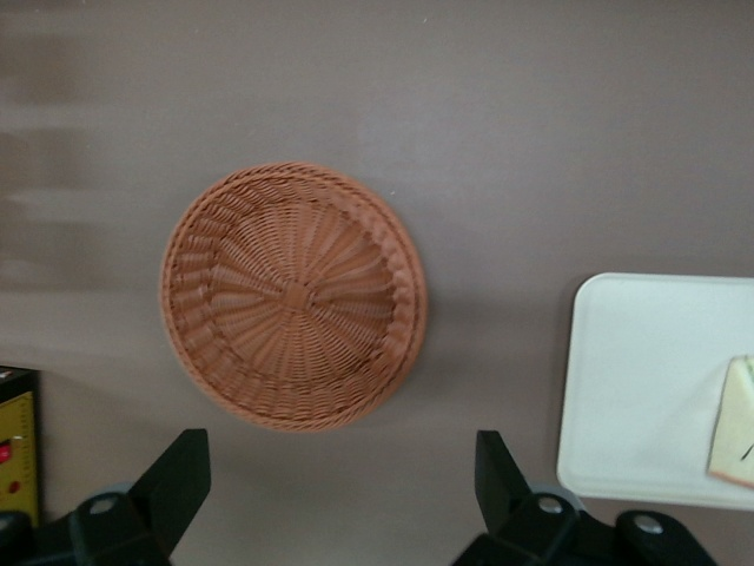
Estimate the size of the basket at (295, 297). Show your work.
True size ≈ 29.1 cm
Opposite edges: (293, 163), (293, 430)
Apparent size = 430 - 163 = 267 px
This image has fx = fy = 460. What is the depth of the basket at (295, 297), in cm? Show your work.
Distance = focal length · true size / apparent size = 460 · 29.1 / 267 = 50.1 cm
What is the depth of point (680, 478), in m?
0.529
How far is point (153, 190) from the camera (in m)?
0.538
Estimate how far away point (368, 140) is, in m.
0.504
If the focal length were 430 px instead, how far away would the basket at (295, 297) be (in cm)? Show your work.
Distance = focal length · true size / apparent size = 430 · 29.1 / 267 = 46.9 cm
